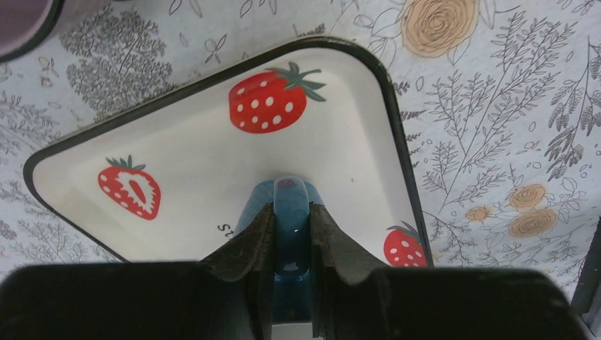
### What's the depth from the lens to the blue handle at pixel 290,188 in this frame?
0.137 meters.

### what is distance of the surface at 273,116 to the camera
0.197 meters.

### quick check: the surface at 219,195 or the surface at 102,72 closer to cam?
The surface at 102,72.

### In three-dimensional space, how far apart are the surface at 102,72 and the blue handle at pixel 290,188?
0.140 meters.

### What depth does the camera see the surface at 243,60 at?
0.177 meters.

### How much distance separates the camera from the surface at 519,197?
0.251 meters.

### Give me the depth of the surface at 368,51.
0.157 meters.

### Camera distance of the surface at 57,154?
0.200 meters.

